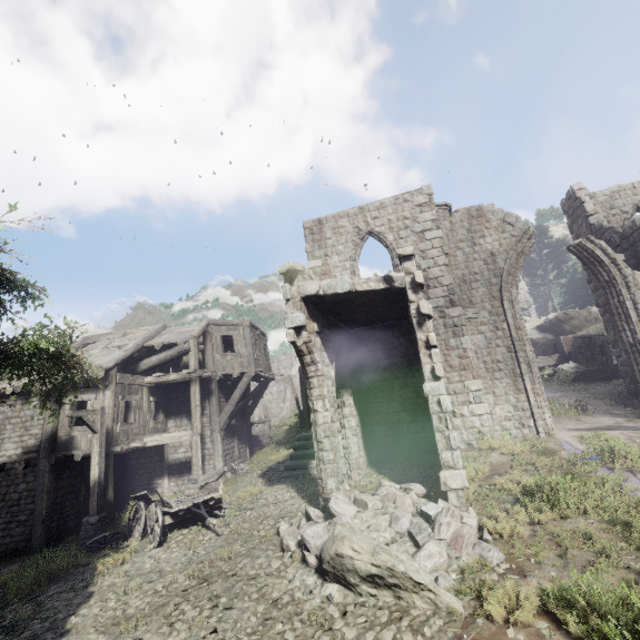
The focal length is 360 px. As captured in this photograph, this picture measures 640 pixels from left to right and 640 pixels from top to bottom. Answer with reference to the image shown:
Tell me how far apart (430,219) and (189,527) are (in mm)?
14262

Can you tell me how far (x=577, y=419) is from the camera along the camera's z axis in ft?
45.6

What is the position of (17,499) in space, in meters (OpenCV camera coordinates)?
(-11.25, 6.63, 13.62)

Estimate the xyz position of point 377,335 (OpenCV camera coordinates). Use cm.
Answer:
(241, 62, 1479)

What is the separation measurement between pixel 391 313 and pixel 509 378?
200 inches

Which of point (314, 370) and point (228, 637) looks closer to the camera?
point (228, 637)

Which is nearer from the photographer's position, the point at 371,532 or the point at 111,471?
the point at 371,532

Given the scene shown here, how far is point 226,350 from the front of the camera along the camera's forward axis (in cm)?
2205

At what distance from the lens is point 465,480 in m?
8.17

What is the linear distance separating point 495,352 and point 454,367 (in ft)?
5.62

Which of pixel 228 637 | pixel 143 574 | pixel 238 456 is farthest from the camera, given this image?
pixel 238 456

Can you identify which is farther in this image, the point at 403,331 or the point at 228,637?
the point at 403,331

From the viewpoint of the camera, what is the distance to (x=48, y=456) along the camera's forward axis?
1394 cm

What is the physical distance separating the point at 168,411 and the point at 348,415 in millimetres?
11041

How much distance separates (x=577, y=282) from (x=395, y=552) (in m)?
66.6

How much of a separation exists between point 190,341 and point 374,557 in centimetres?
1407

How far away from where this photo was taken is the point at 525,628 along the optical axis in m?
4.69

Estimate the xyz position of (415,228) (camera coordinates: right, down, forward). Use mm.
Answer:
(4084, -3913, 14991)

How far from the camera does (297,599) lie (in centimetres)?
622

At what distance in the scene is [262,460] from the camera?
21.2m

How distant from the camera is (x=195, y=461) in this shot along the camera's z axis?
1601 cm

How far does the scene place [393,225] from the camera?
50.6ft

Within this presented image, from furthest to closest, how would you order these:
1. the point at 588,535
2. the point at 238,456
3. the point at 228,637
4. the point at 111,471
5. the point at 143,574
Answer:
the point at 238,456 → the point at 111,471 → the point at 143,574 → the point at 588,535 → the point at 228,637
